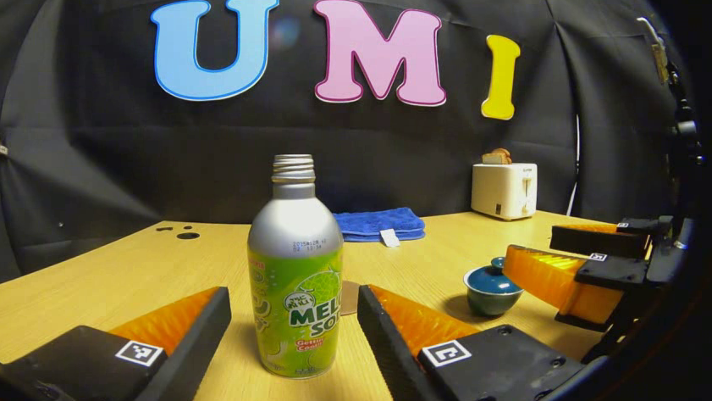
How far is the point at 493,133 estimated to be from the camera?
0.685m

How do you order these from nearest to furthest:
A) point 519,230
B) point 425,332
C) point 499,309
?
1. point 425,332
2. point 499,309
3. point 519,230

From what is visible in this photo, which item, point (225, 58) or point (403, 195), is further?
point (403, 195)

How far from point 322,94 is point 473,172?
483 mm

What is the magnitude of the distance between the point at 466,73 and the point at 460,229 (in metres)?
0.437

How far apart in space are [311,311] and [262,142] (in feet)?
1.539

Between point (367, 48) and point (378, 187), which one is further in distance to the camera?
point (378, 187)

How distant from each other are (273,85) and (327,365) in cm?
53.8

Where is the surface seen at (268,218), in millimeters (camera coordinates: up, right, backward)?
(-12, -48, -146)

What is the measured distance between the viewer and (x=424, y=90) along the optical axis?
1.869 ft

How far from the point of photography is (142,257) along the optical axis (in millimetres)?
358

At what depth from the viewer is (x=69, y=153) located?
0.368m

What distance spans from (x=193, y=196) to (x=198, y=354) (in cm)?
55.5

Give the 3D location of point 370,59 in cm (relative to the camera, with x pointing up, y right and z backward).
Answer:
(33.5, 4.5, -50.8)

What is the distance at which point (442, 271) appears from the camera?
0.397 metres

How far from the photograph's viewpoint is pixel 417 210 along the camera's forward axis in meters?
0.703

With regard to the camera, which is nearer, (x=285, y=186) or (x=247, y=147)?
(x=285, y=186)

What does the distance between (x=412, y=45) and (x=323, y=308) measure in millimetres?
616

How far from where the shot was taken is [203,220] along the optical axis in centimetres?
57.1

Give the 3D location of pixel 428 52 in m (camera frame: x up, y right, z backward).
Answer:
(0.378, 0.194, -0.539)

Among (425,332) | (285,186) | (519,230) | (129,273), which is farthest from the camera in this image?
(519,230)

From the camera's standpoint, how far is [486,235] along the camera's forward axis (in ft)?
1.809

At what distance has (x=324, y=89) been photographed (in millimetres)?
511
